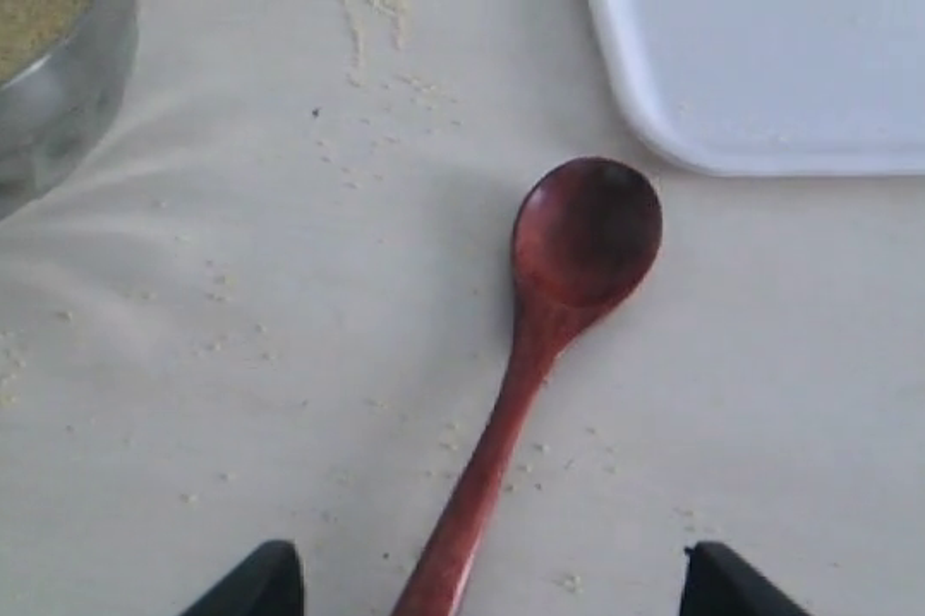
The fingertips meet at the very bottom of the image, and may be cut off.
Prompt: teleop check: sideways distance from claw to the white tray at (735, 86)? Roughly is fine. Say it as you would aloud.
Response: Right by eighty-eight millimetres.

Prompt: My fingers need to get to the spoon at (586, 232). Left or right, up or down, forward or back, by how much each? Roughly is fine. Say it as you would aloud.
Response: Right by twenty-eight millimetres; up by twenty-four millimetres; forward by one hundred forty-nine millimetres.

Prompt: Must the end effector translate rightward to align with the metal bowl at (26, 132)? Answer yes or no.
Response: No.

